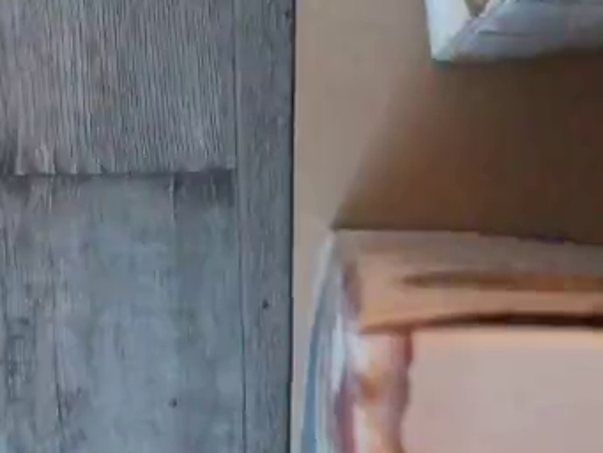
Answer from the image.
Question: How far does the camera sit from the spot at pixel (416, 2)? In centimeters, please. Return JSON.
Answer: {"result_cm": 28.9}

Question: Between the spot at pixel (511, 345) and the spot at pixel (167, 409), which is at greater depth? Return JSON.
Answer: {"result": "spot at pixel (167, 409)"}

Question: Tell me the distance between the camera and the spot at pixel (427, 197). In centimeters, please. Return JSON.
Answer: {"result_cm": 29.0}

